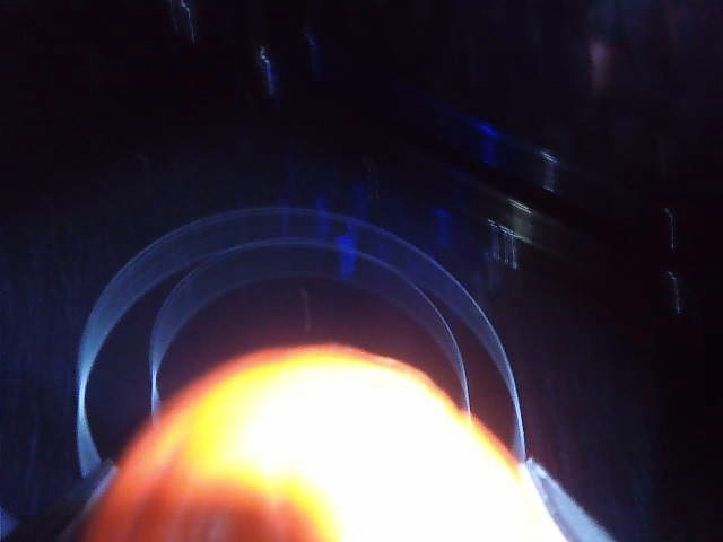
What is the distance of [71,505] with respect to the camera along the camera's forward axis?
8.4cm

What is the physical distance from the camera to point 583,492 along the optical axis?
0.181m
